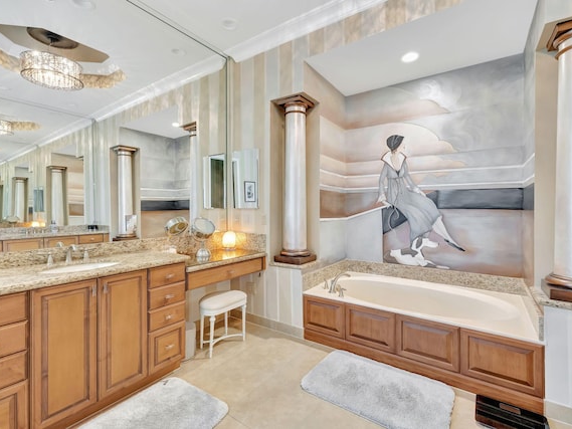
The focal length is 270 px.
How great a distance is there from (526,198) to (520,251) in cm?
58

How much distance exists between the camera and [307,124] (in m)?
3.09

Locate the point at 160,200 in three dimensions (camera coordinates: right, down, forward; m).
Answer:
(-1.29, -0.14, 2.79)

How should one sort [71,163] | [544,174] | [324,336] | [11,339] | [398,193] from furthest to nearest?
1. [398,193]
2. [324,336]
3. [71,163]
4. [544,174]
5. [11,339]

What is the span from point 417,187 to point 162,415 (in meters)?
3.15

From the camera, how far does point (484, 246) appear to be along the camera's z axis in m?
2.76

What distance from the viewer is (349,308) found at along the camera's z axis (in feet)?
8.27

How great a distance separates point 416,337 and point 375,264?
128cm

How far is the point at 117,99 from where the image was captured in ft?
7.90

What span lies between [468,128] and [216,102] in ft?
9.28

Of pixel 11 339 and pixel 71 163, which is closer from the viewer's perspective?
pixel 11 339

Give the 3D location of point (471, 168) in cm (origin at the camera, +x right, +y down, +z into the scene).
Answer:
(199, -49, 283)

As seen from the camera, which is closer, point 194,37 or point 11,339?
point 11,339

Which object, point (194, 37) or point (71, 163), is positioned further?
point (194, 37)

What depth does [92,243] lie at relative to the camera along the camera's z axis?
2.26 meters

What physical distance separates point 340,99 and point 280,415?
3372 millimetres

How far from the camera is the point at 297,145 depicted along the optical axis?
9.46 ft

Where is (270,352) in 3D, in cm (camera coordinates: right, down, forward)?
(-14, 131, 256)

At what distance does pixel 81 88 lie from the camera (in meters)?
2.19

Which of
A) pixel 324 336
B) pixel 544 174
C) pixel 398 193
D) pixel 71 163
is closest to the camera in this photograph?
pixel 544 174

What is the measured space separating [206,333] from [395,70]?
3.54 m

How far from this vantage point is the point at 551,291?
5.57 ft

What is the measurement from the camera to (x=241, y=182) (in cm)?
322
